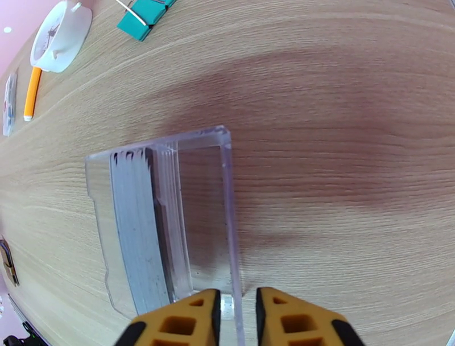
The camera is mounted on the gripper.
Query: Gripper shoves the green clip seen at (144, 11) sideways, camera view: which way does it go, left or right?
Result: left
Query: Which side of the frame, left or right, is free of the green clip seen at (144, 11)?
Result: right
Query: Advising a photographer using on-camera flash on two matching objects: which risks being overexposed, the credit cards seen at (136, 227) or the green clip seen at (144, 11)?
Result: the credit cards
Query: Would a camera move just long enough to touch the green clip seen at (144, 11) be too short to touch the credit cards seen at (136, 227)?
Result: no
